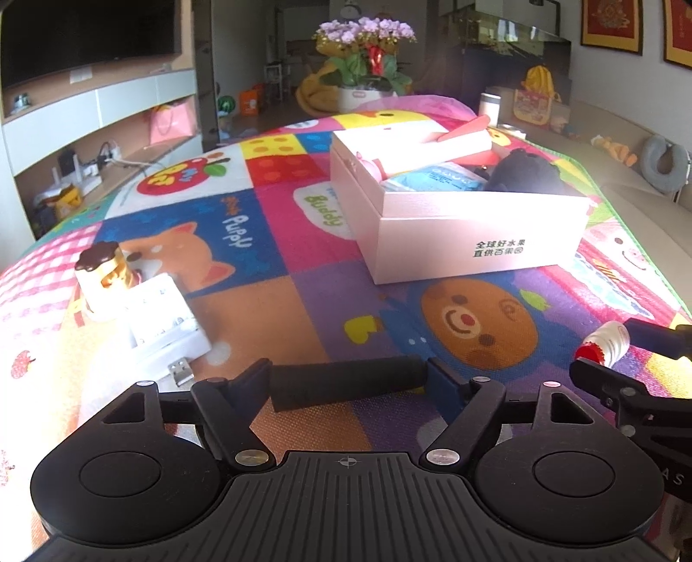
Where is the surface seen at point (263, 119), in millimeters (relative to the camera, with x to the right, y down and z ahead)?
(-950, -1884, 3256)

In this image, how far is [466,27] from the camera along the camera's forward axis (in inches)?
69.72

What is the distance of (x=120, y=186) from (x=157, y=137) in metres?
0.81

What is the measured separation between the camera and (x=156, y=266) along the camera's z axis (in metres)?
0.24

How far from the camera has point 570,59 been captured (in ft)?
5.35

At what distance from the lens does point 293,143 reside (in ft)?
1.61

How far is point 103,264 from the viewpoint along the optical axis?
17.9 centimetres

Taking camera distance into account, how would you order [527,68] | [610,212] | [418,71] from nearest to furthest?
[610,212] → [527,68] → [418,71]

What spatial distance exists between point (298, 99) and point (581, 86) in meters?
2.13

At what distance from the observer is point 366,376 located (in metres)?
0.14

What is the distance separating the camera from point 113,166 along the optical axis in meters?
1.42

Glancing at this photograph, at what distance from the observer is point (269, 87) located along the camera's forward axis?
15.006 ft

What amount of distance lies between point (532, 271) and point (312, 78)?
2006 mm

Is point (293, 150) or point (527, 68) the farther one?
point (527, 68)

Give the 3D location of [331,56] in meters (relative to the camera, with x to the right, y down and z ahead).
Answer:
(-0.066, -0.957, 1.108)

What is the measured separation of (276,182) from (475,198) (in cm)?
26.4

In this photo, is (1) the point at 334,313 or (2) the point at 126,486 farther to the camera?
(1) the point at 334,313

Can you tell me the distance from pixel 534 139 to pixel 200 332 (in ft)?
5.62

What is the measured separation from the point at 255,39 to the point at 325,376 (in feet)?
17.68

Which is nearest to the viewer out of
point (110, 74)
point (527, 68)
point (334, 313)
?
point (334, 313)

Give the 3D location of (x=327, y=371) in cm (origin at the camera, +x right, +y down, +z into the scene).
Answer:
(-0.9, 3.8, 14.0)

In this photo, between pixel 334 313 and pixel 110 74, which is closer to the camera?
pixel 334 313

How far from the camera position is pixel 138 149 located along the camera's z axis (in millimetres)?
1691
